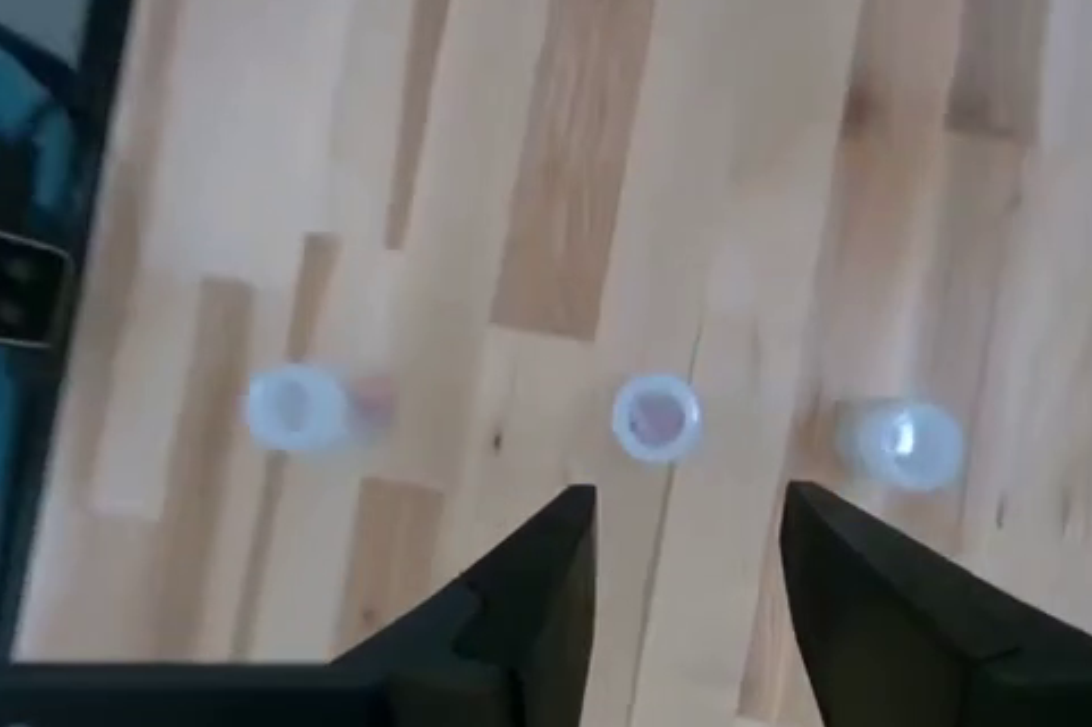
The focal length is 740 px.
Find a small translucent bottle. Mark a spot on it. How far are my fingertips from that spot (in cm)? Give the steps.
Where the fingertips would meet: at (692, 518), depth ≈ 10.9 cm
Small translucent bottle: at (902, 441), depth ≈ 25.2 cm
Ahead = object depth - fingertip depth = 25.2 - 10.9 = 14.3 cm
Right of the fingertips ≈ 8.6 cm
Down from the fingertips ≈ -0.2 cm
Distance = √(ahead² + right² + down²) = √(14.3² + 8.6² + (-0.2)²) = 16.7 cm
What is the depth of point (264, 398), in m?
0.264
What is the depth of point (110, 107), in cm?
33.0
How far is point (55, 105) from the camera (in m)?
0.326
